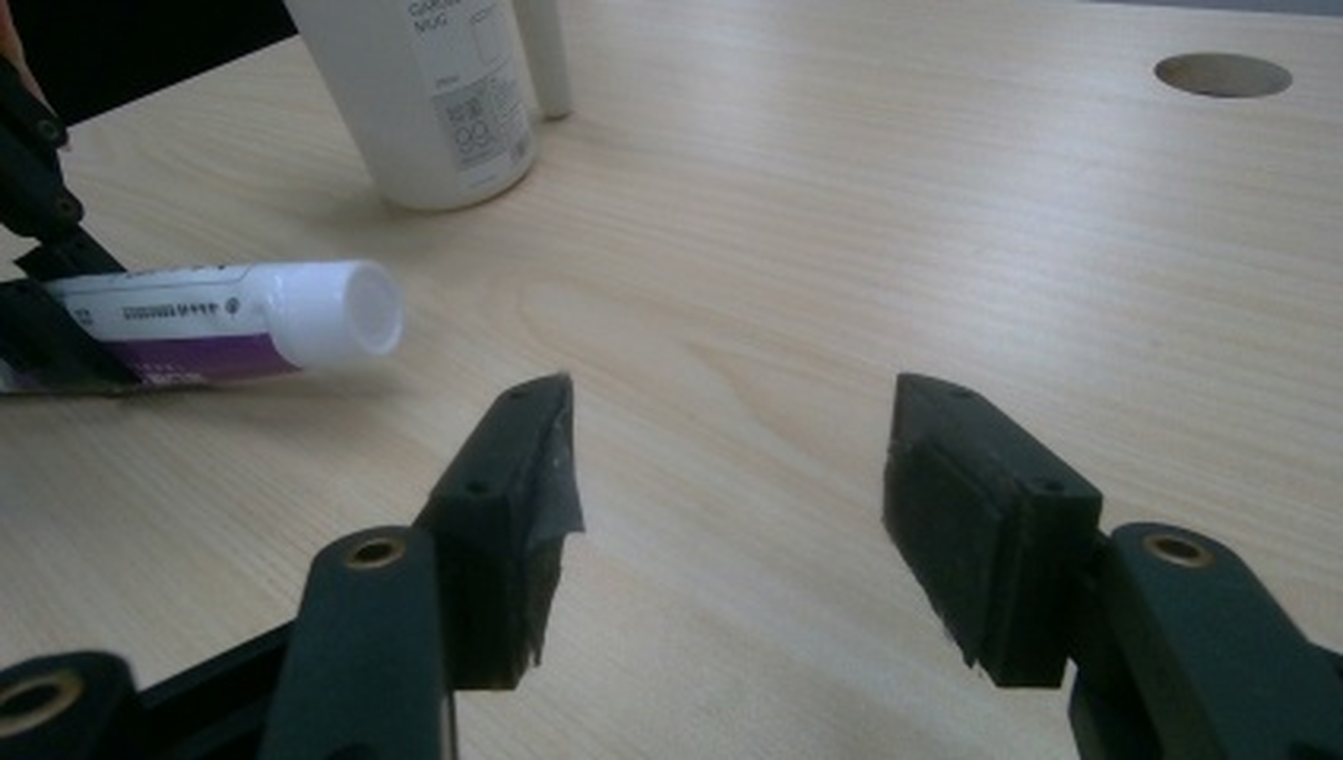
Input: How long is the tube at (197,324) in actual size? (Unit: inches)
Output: I make the tube at (197,324) about 3.6in.
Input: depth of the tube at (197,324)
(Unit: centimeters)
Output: 19.2cm, roughly.
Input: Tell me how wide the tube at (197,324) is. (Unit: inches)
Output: Something like 1.3in.
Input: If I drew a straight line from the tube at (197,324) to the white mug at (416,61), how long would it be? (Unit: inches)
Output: 4.4in
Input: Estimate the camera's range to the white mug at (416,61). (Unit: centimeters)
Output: 23.4cm or so.
